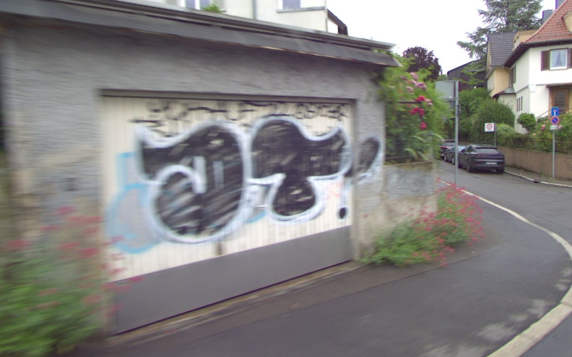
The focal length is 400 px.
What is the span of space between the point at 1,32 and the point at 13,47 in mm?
120

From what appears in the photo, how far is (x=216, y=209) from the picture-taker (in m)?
4.31

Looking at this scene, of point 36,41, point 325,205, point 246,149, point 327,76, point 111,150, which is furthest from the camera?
point 325,205

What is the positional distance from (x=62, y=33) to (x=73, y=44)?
0.11 meters

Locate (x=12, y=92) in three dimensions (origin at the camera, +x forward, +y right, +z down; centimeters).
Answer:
(299, -209, -64)

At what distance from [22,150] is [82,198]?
583mm

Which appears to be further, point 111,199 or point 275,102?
point 275,102

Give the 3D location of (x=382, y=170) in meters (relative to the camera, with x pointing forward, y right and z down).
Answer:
(5.91, 1.43, -0.12)

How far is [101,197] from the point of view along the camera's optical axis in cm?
348

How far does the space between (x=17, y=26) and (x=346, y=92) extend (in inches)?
146

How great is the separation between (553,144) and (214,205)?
22.5 m

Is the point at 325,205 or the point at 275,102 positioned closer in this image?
the point at 275,102

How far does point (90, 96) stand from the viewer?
10.9 ft

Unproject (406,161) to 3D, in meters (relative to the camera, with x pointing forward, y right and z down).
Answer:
(6.31, 1.90, -0.25)

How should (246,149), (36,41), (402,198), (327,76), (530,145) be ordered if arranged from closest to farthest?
(36,41), (246,149), (327,76), (402,198), (530,145)

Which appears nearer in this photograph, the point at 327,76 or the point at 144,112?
the point at 144,112

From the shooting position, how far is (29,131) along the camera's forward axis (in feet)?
10.1

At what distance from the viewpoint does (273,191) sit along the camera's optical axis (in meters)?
4.80

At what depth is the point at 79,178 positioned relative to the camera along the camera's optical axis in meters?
3.34

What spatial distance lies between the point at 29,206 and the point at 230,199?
6.25 ft

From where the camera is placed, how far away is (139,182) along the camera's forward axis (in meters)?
3.80

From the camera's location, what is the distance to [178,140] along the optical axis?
13.1ft

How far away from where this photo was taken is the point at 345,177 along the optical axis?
562 cm
